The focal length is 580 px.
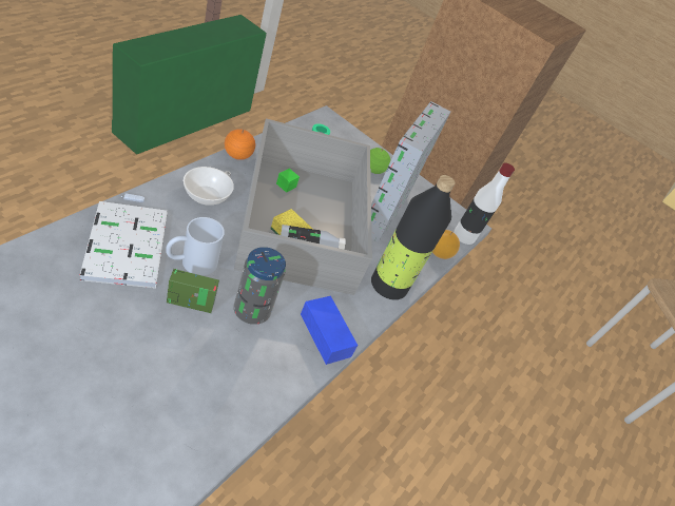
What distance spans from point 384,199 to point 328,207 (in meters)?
0.169

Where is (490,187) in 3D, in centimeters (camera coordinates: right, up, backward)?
(35.9, 15.4, -134.7)

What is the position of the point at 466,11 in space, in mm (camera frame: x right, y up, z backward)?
(514, 963, -2292)

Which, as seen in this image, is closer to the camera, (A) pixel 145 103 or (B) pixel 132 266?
(B) pixel 132 266

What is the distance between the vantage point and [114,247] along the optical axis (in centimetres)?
111.9

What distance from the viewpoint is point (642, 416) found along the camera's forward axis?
8.117ft

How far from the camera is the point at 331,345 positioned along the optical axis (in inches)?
42.31

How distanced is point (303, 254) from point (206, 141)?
190.0 centimetres

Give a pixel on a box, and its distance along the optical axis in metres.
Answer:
(192, 291), 1.056 metres

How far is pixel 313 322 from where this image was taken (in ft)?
3.645

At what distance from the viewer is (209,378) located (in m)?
1.008

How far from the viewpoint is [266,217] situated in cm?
131.1

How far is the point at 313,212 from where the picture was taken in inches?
53.86

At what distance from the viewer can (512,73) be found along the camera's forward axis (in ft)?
7.511

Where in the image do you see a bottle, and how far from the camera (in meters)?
(413, 240), 1.128 meters

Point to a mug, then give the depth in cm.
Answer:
(196, 251), 110.2 cm

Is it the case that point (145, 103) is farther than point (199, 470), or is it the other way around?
point (145, 103)

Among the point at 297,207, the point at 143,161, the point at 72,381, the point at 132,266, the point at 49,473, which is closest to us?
the point at 49,473

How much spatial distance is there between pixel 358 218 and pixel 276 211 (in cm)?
18.9

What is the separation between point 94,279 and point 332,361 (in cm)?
47.0
